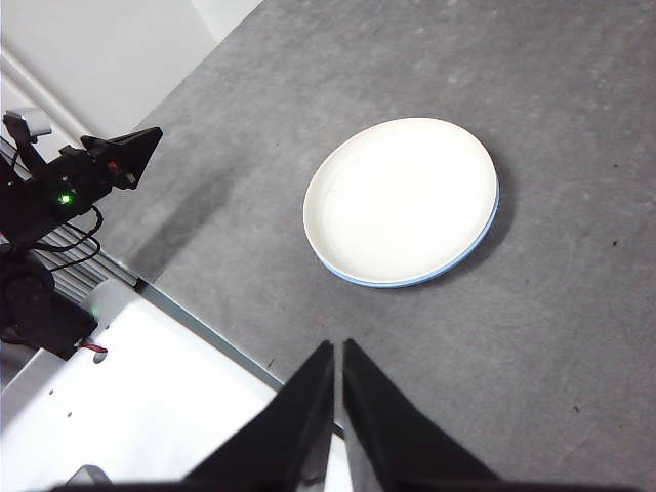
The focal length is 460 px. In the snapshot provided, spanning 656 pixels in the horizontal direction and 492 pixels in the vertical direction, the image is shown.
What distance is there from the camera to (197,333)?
1.677 ft

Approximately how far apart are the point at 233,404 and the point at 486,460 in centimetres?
23.0

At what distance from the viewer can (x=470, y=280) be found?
0.423 meters

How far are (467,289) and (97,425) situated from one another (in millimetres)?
400

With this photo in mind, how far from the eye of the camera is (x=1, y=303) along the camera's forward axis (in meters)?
0.451

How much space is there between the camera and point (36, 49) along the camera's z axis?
121.6 cm

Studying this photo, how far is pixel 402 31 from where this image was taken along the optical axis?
683 mm

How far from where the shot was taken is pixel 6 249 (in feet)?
1.513

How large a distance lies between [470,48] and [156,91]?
1185 millimetres

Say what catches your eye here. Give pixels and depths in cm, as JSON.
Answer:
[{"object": "white plate", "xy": [403, 198], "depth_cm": 49.4}, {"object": "blue plate", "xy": [451, 265], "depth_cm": 41.1}]

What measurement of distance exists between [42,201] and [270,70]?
1.397ft

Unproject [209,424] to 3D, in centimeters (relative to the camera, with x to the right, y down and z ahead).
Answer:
(-11.9, 17.0, 43.6)

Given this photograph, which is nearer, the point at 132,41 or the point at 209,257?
the point at 209,257

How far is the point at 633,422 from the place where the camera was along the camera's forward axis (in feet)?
1.048

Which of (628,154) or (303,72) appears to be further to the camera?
(303,72)

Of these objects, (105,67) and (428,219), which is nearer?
(428,219)

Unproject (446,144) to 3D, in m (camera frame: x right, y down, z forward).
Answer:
(0.118, -0.108, 0.497)

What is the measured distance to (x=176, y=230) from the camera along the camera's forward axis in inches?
24.42
